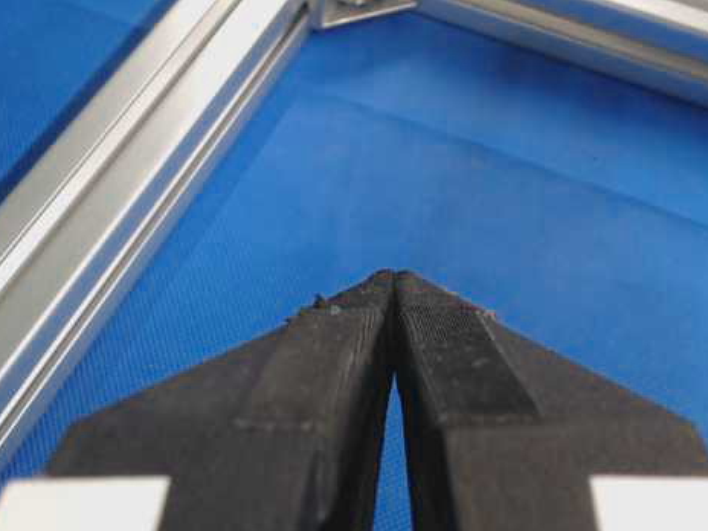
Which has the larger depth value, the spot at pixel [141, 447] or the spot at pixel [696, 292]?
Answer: The spot at pixel [696, 292]
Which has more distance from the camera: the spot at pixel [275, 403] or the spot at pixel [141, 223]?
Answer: The spot at pixel [141, 223]
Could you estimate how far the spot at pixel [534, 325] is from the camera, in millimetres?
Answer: 263 mm
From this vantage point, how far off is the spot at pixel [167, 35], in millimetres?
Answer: 286 mm
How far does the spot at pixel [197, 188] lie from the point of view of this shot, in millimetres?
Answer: 280 mm
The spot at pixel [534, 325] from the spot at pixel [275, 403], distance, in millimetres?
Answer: 187 mm
